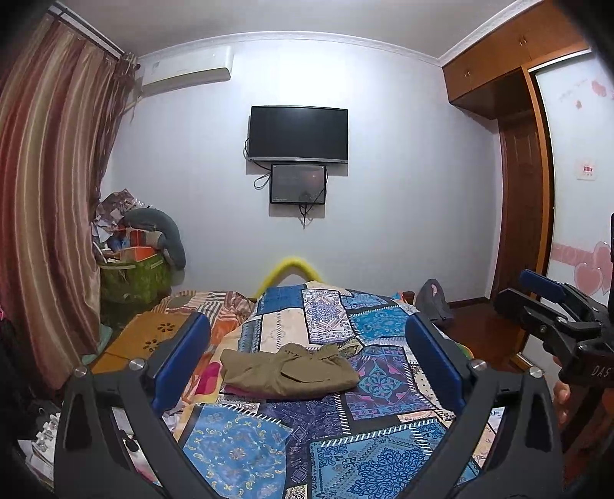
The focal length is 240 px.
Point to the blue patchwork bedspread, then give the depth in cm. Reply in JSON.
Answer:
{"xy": [345, 441], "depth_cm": 30.9}

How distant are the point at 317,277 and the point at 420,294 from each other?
37.37 inches

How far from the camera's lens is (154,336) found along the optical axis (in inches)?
28.36

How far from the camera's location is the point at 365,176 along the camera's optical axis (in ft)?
5.776

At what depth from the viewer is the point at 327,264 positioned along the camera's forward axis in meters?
1.863

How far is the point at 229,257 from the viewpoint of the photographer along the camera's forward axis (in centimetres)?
177.8

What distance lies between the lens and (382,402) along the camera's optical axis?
1.389 ft

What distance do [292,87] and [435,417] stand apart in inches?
81.88

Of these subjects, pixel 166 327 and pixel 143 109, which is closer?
pixel 166 327

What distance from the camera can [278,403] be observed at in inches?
16.72

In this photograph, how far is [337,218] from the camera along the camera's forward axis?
1.804m

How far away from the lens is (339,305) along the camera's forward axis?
38.65 inches

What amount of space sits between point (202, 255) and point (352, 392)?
5.299 ft

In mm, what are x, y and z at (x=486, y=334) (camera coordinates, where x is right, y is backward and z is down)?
(1538, -1508, 753)

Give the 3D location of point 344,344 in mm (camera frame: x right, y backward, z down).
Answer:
(122, -751, 329)

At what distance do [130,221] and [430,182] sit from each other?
2.508 m

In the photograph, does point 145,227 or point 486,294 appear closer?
point 145,227

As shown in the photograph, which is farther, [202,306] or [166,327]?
[202,306]
